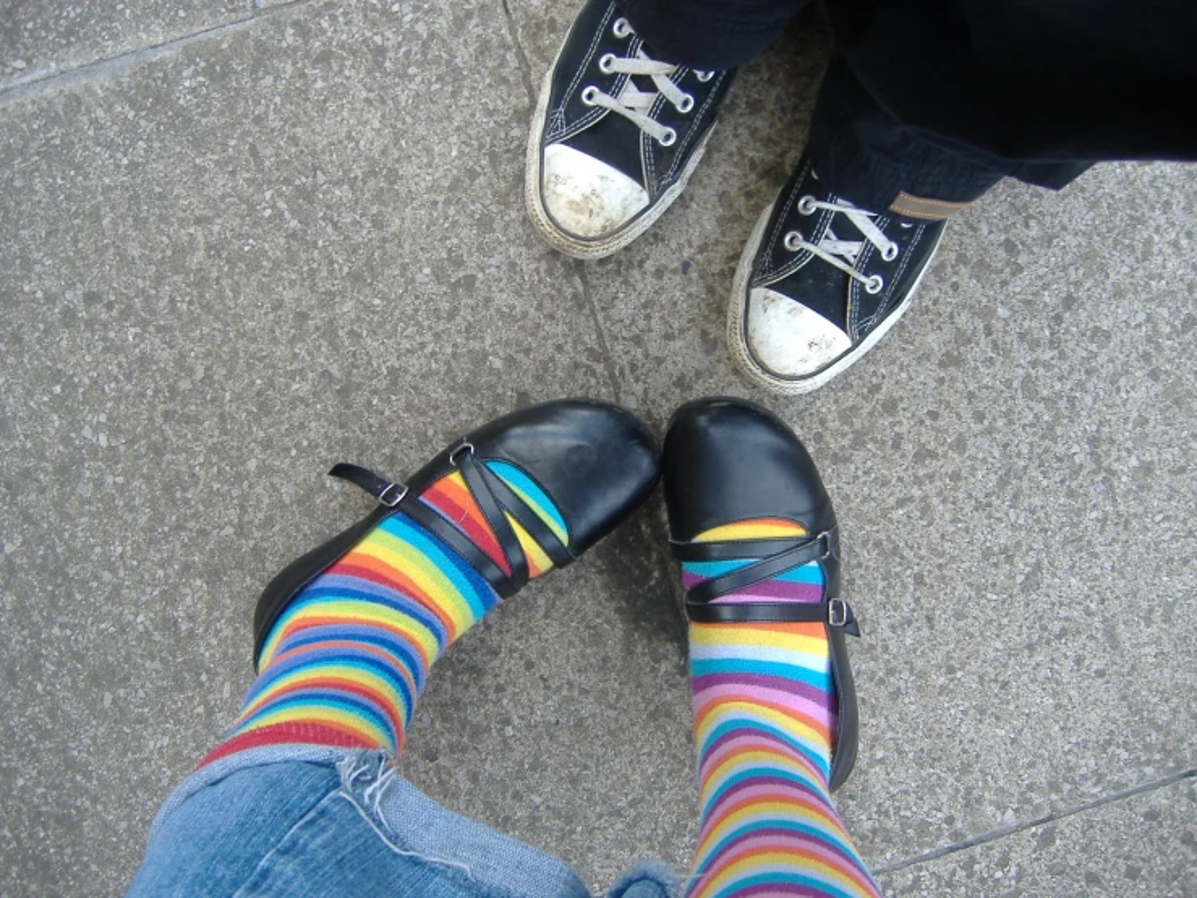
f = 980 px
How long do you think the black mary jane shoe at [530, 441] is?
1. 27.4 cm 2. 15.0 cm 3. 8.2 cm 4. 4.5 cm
1.
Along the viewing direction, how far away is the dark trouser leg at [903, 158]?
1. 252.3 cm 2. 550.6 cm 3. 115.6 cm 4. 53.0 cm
4.
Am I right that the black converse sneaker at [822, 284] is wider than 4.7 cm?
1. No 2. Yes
2.
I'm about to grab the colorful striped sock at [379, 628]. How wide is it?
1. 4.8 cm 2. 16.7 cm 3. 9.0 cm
3.
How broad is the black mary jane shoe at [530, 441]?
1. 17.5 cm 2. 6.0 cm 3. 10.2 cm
3.
